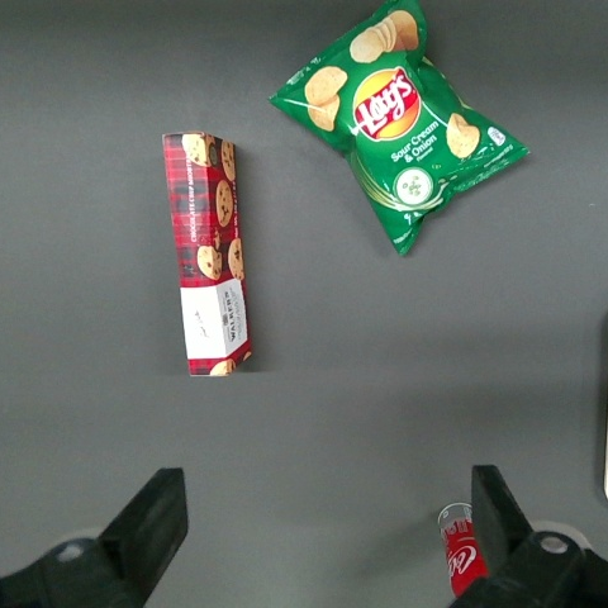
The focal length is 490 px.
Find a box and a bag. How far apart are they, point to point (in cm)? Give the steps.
Box: at (208, 256), depth ~ 47.0 cm
Bag: at (394, 112), depth ~ 44.8 cm
Gap in the image plane ~ 21.9 cm
Depth gap = 47.0 - 44.8 = 2.2 cm
Total distance = sqrt(gap in the image plane**2 + depth gap**2) = sqrt(21.9**2 + 2.2**2) = 22.0 cm
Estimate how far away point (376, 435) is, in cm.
58.9
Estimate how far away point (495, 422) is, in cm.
58.4
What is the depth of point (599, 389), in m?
0.574
